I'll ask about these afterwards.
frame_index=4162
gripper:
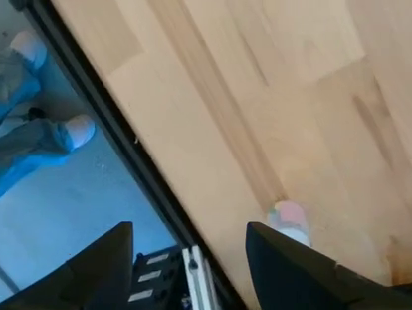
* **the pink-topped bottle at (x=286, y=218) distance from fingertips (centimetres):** 19.2
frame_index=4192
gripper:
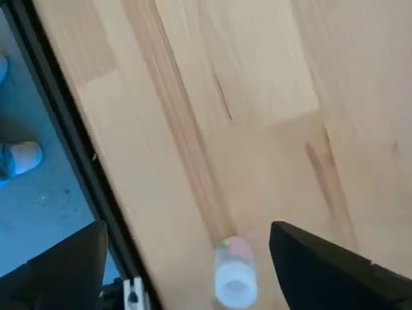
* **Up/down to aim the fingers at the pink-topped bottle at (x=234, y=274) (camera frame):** down
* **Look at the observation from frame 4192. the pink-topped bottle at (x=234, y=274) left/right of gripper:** right
